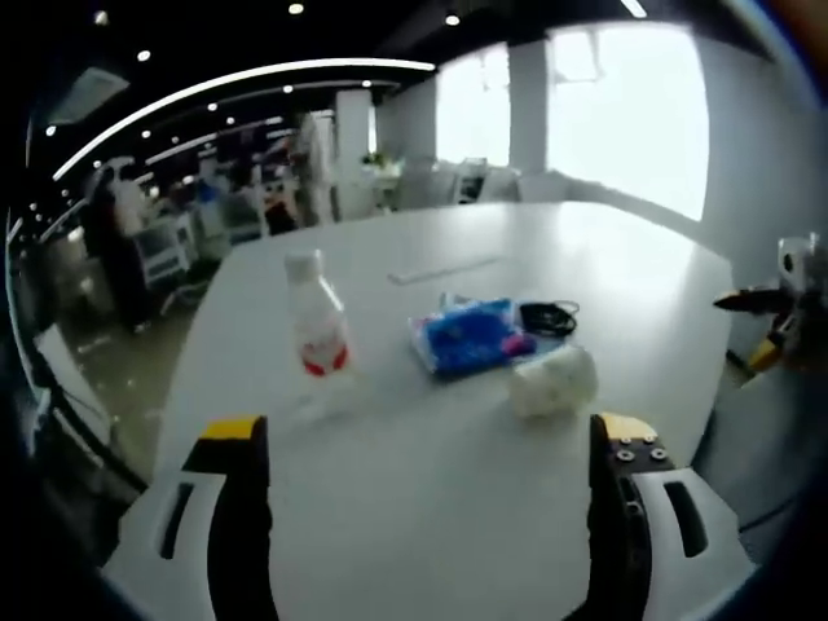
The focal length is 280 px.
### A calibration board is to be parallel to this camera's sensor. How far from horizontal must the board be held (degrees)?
57

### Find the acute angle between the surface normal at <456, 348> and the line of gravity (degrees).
20

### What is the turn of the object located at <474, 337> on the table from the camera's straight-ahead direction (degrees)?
78

